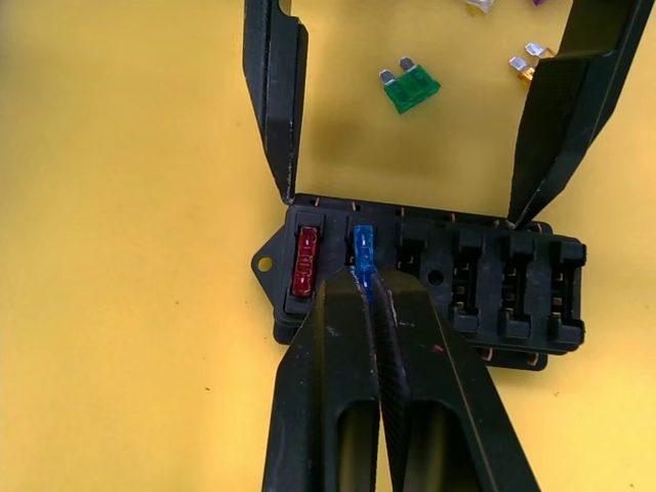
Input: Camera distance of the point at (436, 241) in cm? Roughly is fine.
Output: 12 cm.
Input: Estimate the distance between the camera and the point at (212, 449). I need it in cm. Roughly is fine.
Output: 13 cm.
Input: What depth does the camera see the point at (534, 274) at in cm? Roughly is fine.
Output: 12 cm.
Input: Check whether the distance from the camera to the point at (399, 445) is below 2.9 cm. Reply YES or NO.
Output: NO.
